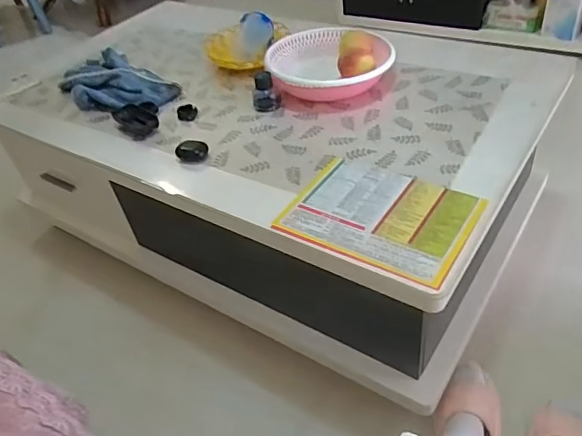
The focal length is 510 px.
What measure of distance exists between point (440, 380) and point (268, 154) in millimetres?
497

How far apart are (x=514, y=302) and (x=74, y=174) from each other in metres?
1.045

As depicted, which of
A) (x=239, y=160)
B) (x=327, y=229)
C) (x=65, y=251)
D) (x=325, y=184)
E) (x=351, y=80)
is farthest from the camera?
(x=65, y=251)

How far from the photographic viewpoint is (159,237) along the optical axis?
3.720 ft

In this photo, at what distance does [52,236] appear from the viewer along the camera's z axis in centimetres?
127.0

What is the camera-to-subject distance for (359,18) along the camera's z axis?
2.260 metres

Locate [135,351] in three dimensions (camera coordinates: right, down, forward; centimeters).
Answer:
(-33.9, 29.2, 111.9)

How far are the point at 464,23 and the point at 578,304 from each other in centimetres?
141.9

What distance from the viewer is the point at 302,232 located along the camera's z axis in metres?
0.743

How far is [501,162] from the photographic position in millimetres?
805

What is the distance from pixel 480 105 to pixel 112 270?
0.872 metres

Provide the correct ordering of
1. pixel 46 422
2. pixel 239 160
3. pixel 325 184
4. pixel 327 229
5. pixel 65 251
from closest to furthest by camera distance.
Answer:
pixel 46 422, pixel 327 229, pixel 325 184, pixel 239 160, pixel 65 251

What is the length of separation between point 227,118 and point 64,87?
447 millimetres

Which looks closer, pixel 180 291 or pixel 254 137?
pixel 254 137

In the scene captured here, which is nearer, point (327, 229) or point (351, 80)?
point (327, 229)

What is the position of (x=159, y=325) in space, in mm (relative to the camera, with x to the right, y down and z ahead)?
(-290, 237, 1129)

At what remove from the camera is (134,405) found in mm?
1070

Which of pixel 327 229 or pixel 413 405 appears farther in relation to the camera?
pixel 413 405

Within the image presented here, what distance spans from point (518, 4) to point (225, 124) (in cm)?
159.1

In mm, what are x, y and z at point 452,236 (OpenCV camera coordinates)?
(225, 26, 697)

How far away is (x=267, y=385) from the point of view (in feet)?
3.415

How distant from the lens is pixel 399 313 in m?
0.784

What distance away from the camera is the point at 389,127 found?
3.044ft
